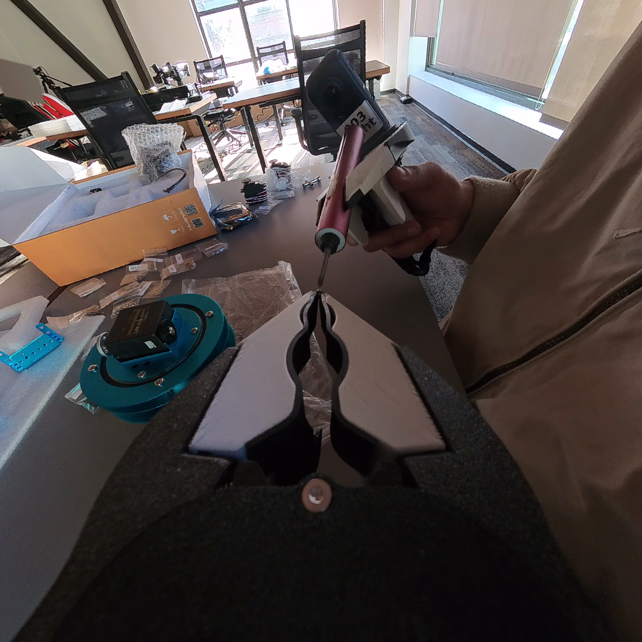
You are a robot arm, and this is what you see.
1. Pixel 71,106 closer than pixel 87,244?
no
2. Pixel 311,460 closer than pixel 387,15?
yes
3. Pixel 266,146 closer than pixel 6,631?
no
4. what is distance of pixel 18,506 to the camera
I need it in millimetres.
227 millimeters
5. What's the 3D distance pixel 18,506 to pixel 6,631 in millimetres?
87 millimeters
